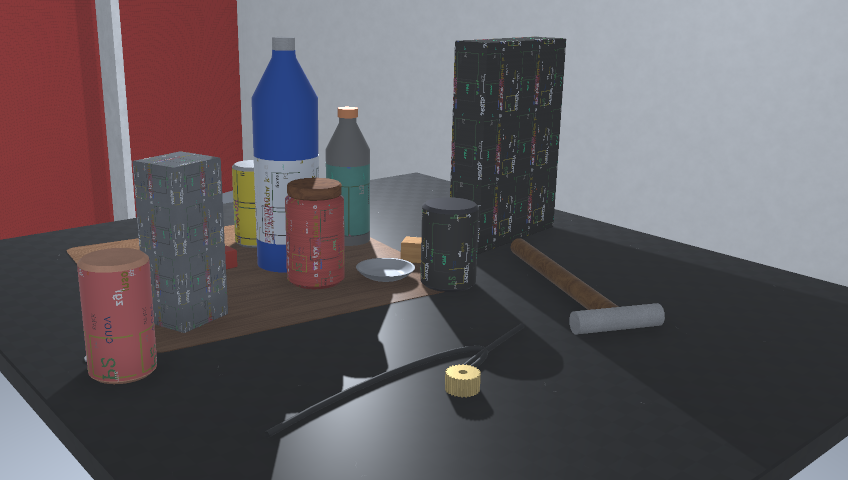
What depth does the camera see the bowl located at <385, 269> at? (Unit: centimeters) 116.0 centimetres
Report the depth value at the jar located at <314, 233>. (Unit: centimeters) 106.2 centimetres
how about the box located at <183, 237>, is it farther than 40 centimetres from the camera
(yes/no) yes
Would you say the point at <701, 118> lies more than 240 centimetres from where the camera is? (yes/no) yes
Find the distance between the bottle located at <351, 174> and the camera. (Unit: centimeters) 124.3 centimetres
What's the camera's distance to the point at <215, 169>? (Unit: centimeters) 94.3 centimetres
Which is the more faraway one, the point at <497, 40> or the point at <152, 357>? the point at <497, 40>
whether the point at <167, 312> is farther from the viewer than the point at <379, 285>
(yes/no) no
